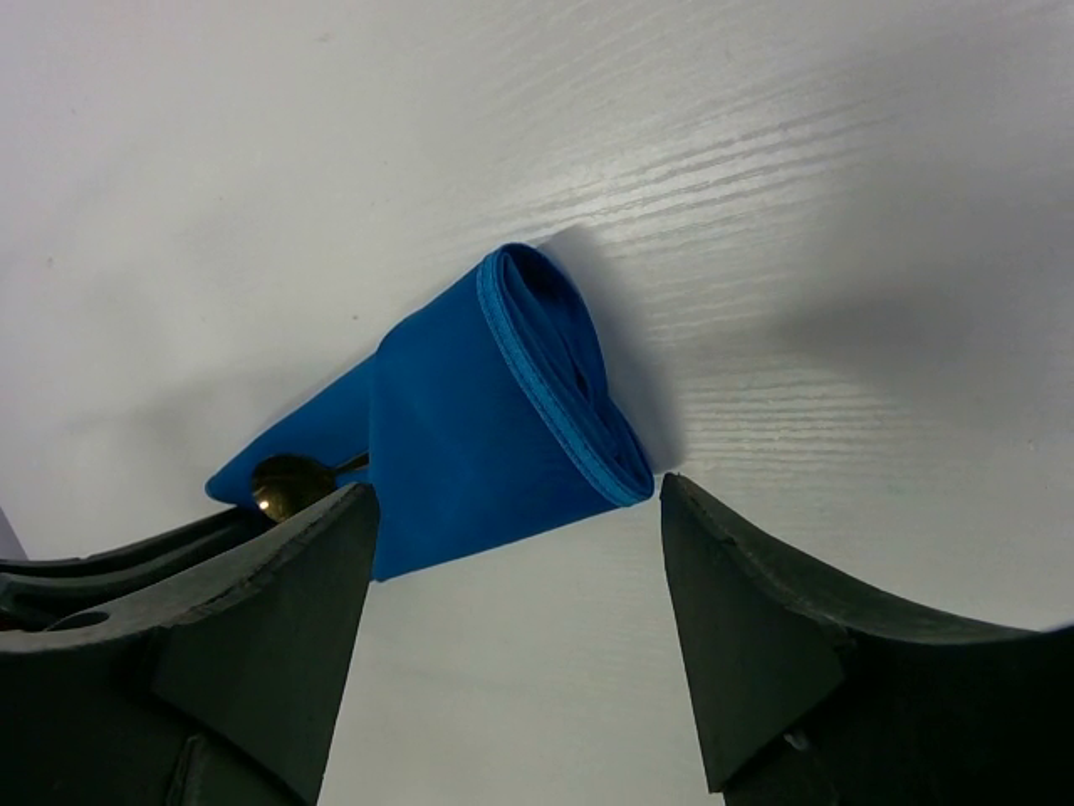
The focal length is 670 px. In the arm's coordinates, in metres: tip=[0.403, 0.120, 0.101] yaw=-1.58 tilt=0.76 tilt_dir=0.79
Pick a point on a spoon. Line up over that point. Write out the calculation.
Spoon: at (289, 482)
Going straight down, the gripper lands at: (658, 396)
Error right in the image ≈ -0.166 m
Error up in the image ≈ -0.067 m
Image right, in the arm's axes = (cos(yaw), sin(yaw)) = (cos(-1.58), sin(-1.58)) = (-0.009, -1.000)
Image up, in the arm's axes = (-sin(yaw), cos(yaw)) = (1.000, -0.009)
Move = error right * image right + error up * image up = -0.166 * (-0.009, -1.000) + (-0.067) * (1.000, -0.009) = (-0.066, 0.167) m
New position = tip + move = (0.403, 0.120) + (-0.066, 0.167) = (0.337, 0.287) m
Distance to move = sqrt((-0.066)^2 + 0.167^2) = 0.180 m
Lined up before moving (within 0.02 m)? 0.180 >= 0.02, so no
